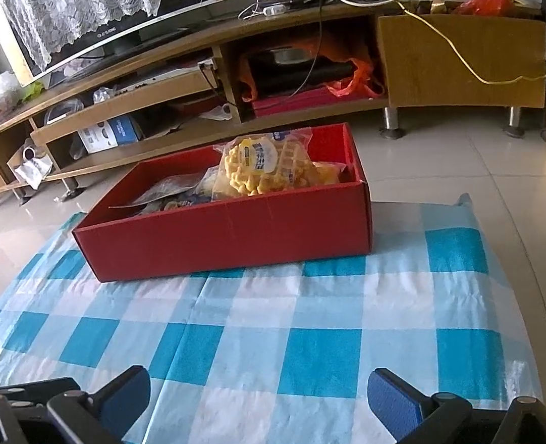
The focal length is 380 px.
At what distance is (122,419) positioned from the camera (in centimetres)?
9.7

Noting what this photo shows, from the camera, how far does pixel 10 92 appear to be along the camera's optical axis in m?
1.266

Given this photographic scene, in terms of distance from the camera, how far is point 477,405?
0.200 meters

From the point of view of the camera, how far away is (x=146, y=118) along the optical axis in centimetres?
114.3

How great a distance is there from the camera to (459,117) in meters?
1.045

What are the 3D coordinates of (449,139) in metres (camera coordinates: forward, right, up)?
(0.965, 0.491, 0.247)

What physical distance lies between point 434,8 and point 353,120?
0.481m

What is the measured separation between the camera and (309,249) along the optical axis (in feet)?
1.076

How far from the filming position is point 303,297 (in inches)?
12.12

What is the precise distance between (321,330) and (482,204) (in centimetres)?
63.5

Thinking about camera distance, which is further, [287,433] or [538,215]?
[538,215]

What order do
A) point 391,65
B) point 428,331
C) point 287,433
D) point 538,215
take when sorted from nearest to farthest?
point 287,433 → point 428,331 → point 538,215 → point 391,65

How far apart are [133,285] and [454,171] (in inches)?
30.74

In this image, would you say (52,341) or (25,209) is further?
(25,209)

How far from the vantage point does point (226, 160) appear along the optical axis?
364 mm

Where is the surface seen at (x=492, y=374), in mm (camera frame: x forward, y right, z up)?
(214, 155, -98)

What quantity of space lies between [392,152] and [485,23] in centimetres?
43.5

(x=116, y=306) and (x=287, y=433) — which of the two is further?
(x=116, y=306)

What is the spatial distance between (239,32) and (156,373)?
0.845m

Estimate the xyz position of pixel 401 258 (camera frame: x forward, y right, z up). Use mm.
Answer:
(316, 113, -30)

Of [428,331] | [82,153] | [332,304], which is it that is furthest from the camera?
[82,153]

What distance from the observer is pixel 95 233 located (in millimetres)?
340

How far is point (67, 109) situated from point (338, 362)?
3.852 ft
